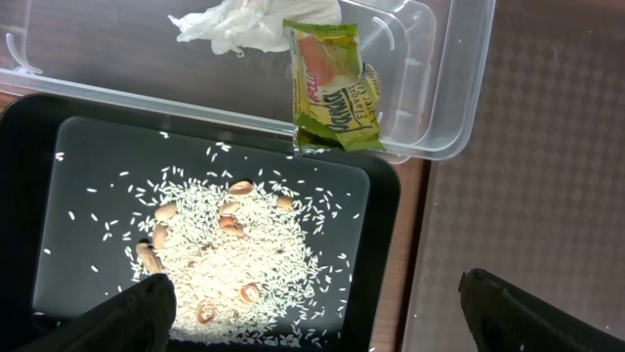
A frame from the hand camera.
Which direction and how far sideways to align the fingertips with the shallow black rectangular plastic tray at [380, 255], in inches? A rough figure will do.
right 2
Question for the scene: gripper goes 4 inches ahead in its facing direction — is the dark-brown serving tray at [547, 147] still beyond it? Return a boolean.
True
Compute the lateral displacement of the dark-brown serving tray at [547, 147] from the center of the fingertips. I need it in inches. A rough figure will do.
right 9
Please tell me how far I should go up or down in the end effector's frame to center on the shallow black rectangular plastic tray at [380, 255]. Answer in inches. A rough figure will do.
down 4
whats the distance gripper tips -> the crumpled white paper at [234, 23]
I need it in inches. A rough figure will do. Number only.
7
